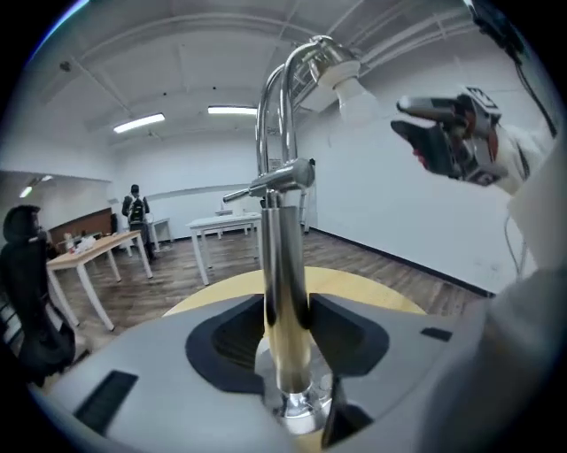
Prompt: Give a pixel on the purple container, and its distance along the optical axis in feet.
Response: I don't see any purple container in this image.

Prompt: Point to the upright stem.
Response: x=286, y=265

